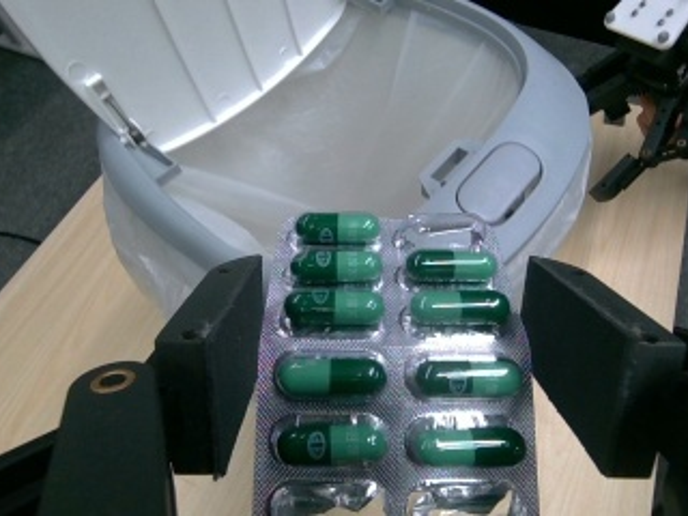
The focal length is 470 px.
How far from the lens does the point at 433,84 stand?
25.9cm

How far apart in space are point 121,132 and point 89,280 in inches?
12.57

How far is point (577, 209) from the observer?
7.35 inches

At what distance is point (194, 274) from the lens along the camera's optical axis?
18.1 cm

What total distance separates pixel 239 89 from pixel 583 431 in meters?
0.23

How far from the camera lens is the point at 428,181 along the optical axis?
184 millimetres

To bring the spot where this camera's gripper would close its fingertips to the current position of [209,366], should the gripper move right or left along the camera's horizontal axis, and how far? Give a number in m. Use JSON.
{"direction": "left", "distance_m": 0.031}

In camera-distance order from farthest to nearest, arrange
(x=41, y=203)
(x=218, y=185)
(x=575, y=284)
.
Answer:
(x=41, y=203) > (x=218, y=185) > (x=575, y=284)

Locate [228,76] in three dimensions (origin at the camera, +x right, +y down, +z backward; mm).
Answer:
(-58, -92, -236)

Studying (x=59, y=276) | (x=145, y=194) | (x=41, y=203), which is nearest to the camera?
(x=145, y=194)

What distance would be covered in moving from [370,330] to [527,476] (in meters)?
0.04

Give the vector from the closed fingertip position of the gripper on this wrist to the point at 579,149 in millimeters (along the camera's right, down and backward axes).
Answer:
(83, -51, -71)

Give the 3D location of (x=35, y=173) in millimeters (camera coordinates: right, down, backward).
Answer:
(-1018, -281, -1548)

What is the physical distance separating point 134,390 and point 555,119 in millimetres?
186

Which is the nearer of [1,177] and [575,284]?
[575,284]

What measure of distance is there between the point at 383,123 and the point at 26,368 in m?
0.39

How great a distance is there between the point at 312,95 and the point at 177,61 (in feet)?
0.32

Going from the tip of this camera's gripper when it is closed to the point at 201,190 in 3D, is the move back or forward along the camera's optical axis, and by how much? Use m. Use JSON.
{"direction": "forward", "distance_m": 0.118}

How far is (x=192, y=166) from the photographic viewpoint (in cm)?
25.0

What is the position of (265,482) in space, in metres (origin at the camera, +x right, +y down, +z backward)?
(-0.013, 0.038, -0.080)

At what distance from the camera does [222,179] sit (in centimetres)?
24.9

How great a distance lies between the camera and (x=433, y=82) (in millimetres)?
259

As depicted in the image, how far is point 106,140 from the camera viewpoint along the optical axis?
0.672 ft

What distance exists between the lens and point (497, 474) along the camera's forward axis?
0.261ft

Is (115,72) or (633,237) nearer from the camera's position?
(115,72)

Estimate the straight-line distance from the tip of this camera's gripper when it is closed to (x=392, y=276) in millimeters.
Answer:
15

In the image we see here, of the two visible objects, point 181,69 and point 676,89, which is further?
point 676,89
